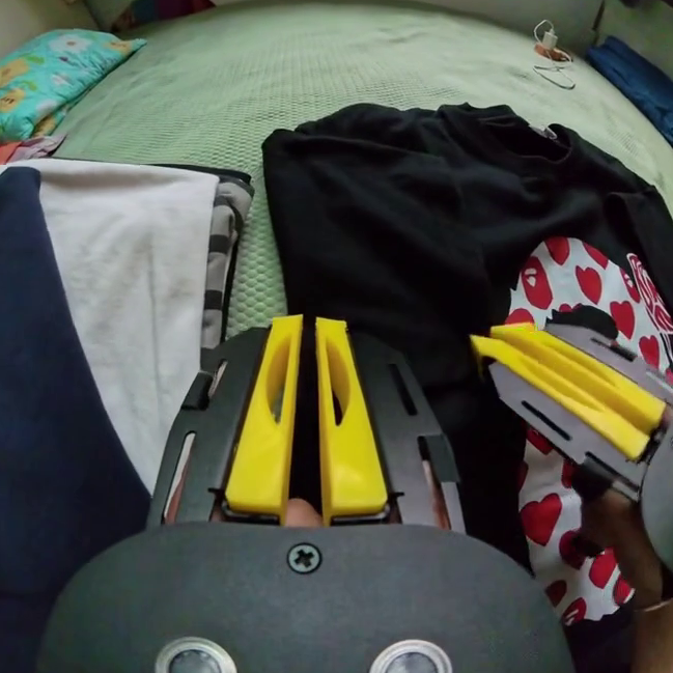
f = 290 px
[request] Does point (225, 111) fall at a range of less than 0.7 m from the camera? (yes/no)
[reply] yes
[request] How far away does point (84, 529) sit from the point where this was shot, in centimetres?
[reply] 8.0 cm
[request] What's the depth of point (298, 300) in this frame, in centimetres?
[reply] 20.2 cm
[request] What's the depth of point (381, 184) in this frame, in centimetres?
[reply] 23.3 cm
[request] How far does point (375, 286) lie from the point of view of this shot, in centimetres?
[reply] 20.6 cm
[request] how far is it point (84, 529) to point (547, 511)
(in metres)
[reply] 0.303 m
